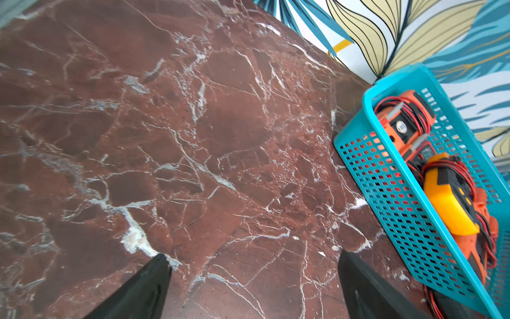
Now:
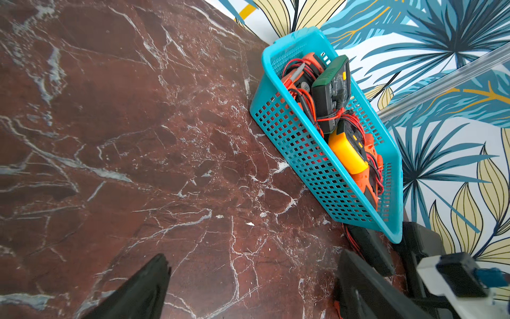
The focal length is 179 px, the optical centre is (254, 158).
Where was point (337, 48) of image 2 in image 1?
[443, 82]
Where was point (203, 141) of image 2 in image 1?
[290, 165]
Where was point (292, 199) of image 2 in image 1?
[367, 241]
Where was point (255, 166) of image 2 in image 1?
[332, 197]
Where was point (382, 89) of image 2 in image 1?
[503, 132]
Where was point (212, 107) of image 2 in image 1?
[300, 135]
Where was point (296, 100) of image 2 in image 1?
[392, 141]
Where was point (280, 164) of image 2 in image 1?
[357, 200]
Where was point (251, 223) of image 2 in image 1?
[323, 253]
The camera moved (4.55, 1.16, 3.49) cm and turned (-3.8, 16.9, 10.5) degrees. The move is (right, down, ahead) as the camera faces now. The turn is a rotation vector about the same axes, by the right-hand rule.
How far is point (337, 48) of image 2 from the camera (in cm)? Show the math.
In image 1: (443, 82)
Lens distortion: small, but non-square pixels can throw off triangulation
Depth ~ 51.3 cm
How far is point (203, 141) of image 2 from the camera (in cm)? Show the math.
In image 1: (290, 165)
Lens distortion: small
Without the rotation = (290, 165) rotated by (3.8, -16.9, -10.5) degrees = (237, 151)
Disparity in x = 237 - 203 = 34 px
Pixels from centre = 237 - 254 = -17 px
Depth = (focal length * move right - pixels from centre * move ahead) / disparity = (179 * 4.55 - (-17) * 3.49) / 34 = (814.45 - (-59.33)) / 34 = 873.78 / 34 = 25.7 cm
